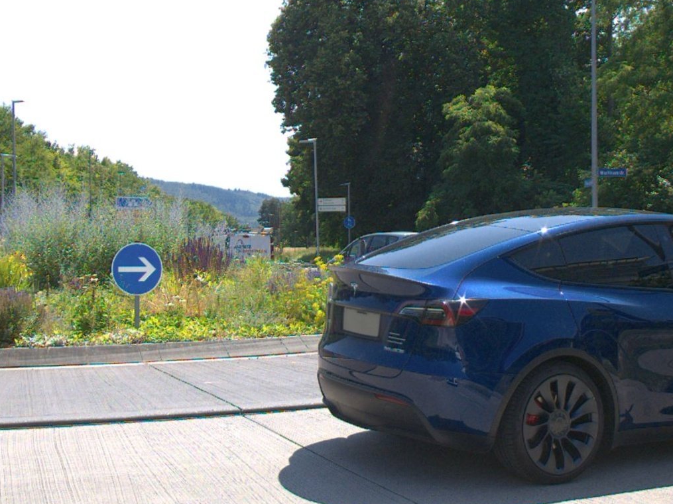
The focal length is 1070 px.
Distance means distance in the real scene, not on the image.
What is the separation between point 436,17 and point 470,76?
387cm

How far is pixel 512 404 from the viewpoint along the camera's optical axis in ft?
20.4

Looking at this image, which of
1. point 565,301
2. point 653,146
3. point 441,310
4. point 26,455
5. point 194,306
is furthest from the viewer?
point 653,146

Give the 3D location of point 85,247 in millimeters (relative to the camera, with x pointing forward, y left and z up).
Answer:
(15719, 3696, 62)

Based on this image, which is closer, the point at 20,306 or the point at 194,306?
the point at 20,306

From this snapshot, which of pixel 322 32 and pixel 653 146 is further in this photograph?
pixel 322 32

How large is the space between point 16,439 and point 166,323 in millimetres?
4907

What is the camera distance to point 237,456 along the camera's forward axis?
7.10 metres

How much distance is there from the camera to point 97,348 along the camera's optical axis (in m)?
11.4

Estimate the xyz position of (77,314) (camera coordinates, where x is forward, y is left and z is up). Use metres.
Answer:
(13.23, 3.21, -0.74)

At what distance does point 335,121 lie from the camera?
56.6m

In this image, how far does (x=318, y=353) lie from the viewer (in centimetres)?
662

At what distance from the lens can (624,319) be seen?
6656mm

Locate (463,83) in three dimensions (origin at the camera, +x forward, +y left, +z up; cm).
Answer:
(5719, -679, 857)

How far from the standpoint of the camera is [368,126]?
201 feet

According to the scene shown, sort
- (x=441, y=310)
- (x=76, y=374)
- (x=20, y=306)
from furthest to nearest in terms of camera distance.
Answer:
(x=20, y=306)
(x=76, y=374)
(x=441, y=310)

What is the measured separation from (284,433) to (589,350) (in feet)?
7.94

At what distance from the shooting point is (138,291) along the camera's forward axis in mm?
12653

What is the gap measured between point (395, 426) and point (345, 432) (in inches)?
14.3

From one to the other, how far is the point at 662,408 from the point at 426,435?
170cm

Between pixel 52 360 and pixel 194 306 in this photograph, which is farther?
pixel 194 306

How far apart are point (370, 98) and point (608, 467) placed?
53863 millimetres

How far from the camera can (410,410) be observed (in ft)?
20.0
